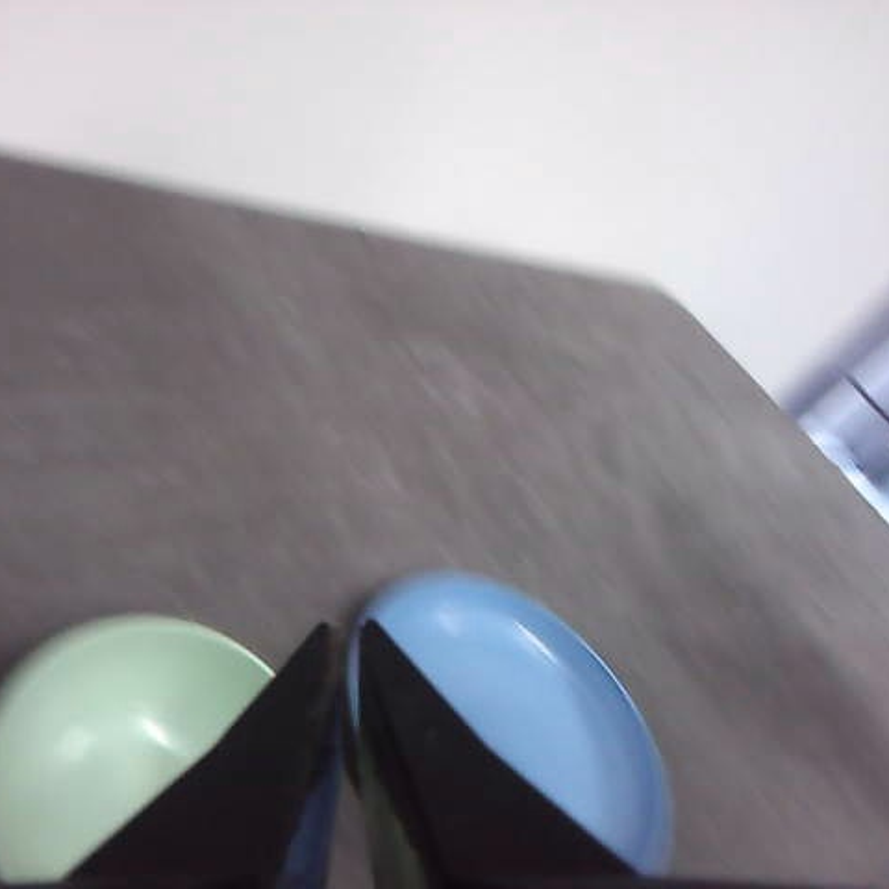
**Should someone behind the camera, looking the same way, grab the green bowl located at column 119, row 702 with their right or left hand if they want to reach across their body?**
right

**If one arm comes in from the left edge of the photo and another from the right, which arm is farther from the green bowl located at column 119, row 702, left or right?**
right

